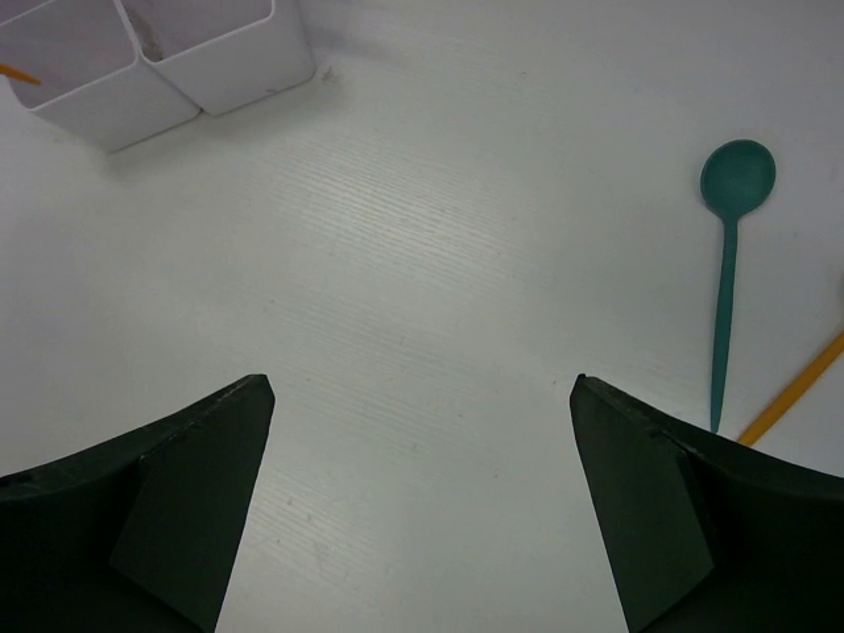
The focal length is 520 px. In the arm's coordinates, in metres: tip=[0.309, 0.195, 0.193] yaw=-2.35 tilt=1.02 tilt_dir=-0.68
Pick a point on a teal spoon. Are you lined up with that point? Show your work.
Teal spoon: pixel (740, 172)
Where the gripper would land if lowered straight down: (471, 392)
Gap right in the picture ≈ 0.167 m
Gap up in the picture ≈ 0.130 m
Picture right, in the arm's axes = (cos(yaw), sin(yaw)) = (cos(-2.35), sin(-2.35)) = (-0.703, -0.711)
Picture up, in the arm's axes = (-sin(yaw), cos(yaw)) = (0.711, -0.703)
Move = gap right × picture right + gap up × picture up = 0.167 × (-0.703, -0.711) + 0.130 × (0.711, -0.703) = (-0.025, -0.210) m
New position = tip + move = (0.309, 0.195) + (-0.025, -0.210) = (0.284, -0.015) m
Length of the move = √((-0.025)² + (-0.210)²) = 0.211 m
Lined up (within 0.02 m)? 0.211 ≥ 0.02, so no
